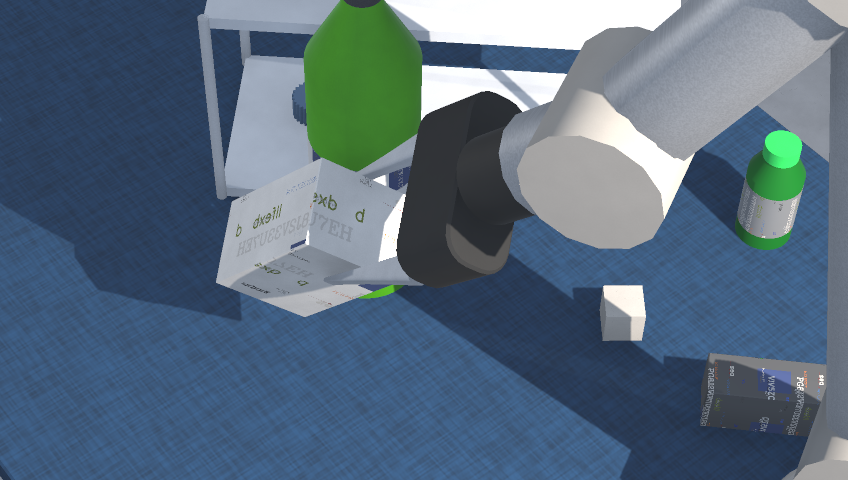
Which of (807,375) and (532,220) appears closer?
(807,375)

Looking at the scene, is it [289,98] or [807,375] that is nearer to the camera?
[807,375]

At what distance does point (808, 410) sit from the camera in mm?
1371

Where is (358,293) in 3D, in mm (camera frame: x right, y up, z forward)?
(-48, -39, 1324)

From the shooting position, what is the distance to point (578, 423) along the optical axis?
1402mm

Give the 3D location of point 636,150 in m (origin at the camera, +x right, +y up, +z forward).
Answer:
(0.120, 0.050, 1.011)

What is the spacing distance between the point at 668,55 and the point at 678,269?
534 mm

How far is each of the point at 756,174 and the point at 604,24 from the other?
190 millimetres

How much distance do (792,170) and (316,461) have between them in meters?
0.451

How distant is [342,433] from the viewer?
139.3cm

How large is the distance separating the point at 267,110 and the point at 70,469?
0.394 meters

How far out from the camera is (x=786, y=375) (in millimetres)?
1379

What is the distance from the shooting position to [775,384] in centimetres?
137.4

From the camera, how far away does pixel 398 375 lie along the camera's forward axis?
142.9cm

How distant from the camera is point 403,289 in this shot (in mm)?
1486

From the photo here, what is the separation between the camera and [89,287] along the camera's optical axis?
1.482m

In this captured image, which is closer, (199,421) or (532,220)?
(199,421)
